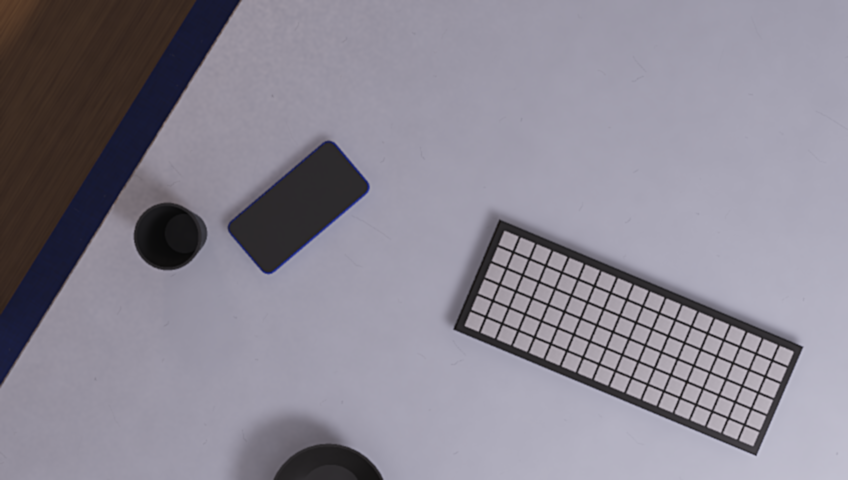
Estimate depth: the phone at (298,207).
1.43 metres.
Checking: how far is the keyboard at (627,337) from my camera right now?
1.43 metres.
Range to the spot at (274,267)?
1.44 metres.
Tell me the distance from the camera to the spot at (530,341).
1.43 metres.
